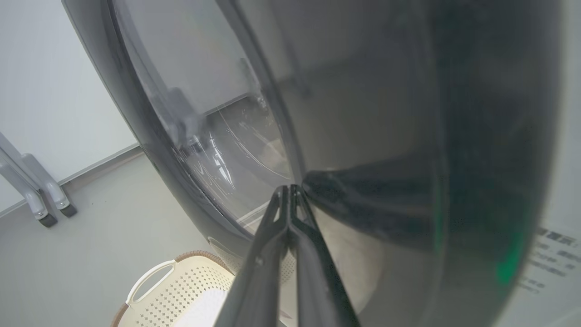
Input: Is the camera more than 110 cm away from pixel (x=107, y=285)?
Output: no
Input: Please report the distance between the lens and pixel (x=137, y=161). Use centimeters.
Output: 102.7 cm
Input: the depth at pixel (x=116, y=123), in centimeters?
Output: 100.6 cm
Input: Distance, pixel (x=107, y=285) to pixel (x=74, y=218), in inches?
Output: 14.7 in
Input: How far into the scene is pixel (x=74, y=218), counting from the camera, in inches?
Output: 30.6 in
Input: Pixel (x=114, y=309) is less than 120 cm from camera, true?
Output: yes
